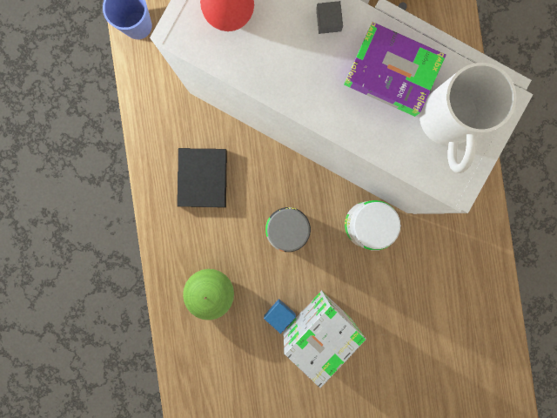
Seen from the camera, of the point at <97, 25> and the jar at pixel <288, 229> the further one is the point at <97, 25>.
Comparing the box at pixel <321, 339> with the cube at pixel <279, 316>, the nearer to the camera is the box.
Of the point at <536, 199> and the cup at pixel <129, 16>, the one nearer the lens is the cup at pixel <129, 16>.
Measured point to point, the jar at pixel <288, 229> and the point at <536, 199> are 110.0 centimeters apart.
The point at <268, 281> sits 94.6 centimeters from the camera.
